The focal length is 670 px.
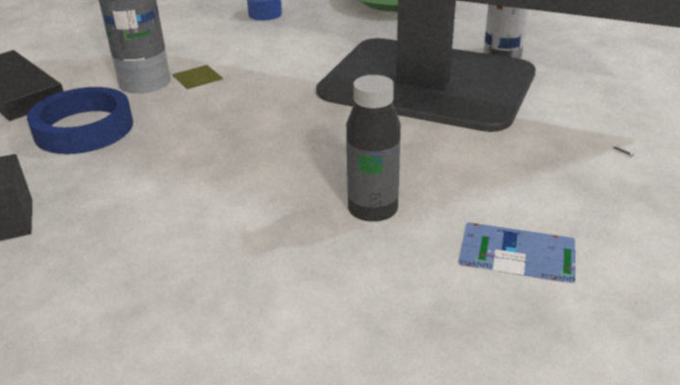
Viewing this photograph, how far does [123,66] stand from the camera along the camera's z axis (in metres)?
0.75

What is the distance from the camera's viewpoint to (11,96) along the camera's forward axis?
28.13 inches

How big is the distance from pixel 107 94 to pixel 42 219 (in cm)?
18.8

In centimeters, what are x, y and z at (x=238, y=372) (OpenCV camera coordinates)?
(-6.5, 11.6, 43.5)

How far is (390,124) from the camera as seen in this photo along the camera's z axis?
1.686 feet

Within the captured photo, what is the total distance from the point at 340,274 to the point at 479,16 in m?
0.56

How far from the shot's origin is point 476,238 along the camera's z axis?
537mm

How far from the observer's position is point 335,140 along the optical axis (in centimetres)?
66.8

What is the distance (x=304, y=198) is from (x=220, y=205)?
7.3 cm

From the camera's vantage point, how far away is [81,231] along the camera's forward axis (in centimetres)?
55.8

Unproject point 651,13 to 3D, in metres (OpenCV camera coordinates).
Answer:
(0.291, -0.167, 0.625)

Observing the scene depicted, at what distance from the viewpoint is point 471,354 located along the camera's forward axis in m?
0.44

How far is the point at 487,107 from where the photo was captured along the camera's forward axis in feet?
2.28

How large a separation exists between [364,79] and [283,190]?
138mm
